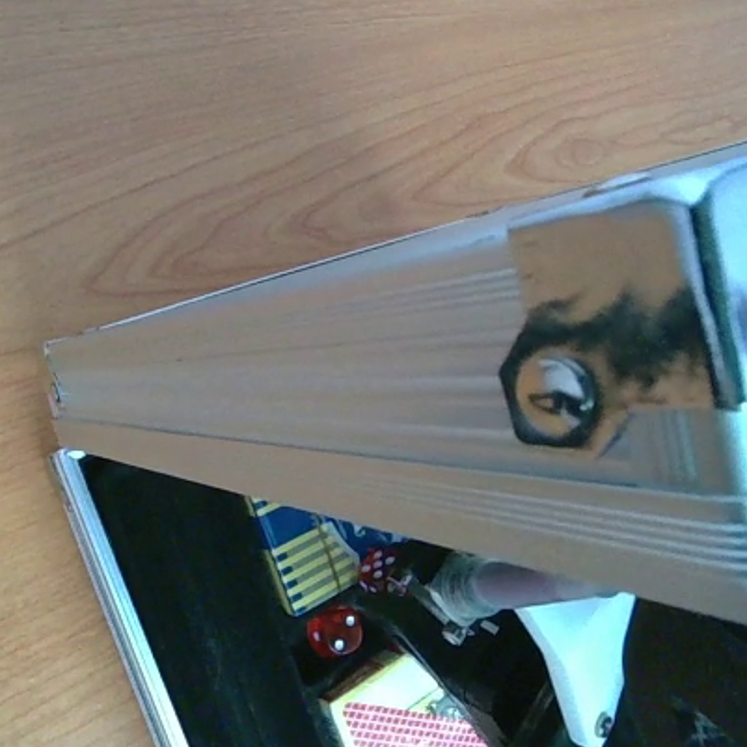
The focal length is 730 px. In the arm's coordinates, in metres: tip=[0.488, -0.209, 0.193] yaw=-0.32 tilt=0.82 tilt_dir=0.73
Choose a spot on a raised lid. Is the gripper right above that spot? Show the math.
Raised lid: at (446, 455)
Spot straight below the gripper: (48, 580)
Gap right in the picture ≈ 0.000 m
Gap up in the picture ≈ 0.019 m
Picture right, in the arm's axes = (cos(yaw), sin(yaw)) = (cos(-0.32), sin(-0.32)) = (0.949, -0.315)
Picture up, in the arm's axes = (-sin(yaw), cos(yaw)) = (0.315, 0.949)
Move = gap right × picture right + gap up × picture up = 0.000 × (0.949, -0.315) + 0.019 × (0.315, 0.949) = (0.006, 0.018) m
Target = tip + move = (0.488, -0.209) + (0.006, 0.018) = (0.494, -0.191) m
Length of the move = √(0.006² + 0.018²) = 0.019 m
Lined up (within 0.02 m)? 0.019 < 0.02, so yes
